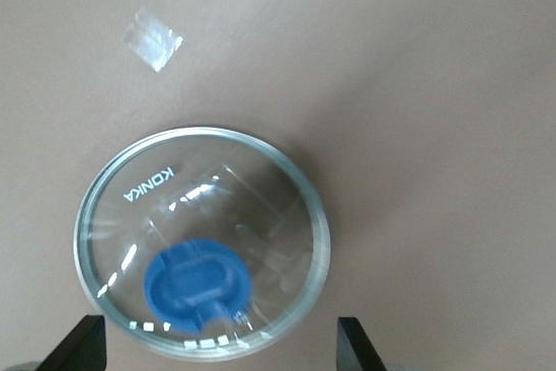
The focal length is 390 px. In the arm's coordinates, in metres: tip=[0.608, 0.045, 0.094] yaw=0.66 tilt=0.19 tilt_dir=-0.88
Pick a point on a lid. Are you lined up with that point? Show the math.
Lid: pixel (203, 242)
Where the gripper would land: (228, 261)
Offset right in the picture ≈ -0.014 m
Offset up in the picture ≈ 0.011 m
Picture right, in the arm's axes = (cos(yaw), sin(yaw)) = (cos(0.66), sin(0.66)) = (0.790, 0.613)
Picture up, in the arm's axes = (-sin(yaw), cos(yaw)) = (-0.613, 0.790)
Move = offset right × picture right + offset up × picture up = -0.014 × (0.790, 0.613) + 0.011 × (-0.613, 0.790) = (-0.018, 0.000) m
Goal = tip + move = (0.608, 0.045) + (-0.018, 0.000) = (0.590, 0.045) m
Length of the move = √((-0.018)² + 0.000²) = 0.018 m
Lined up (within 0.02 m)? 0.018 < 0.02, so yes
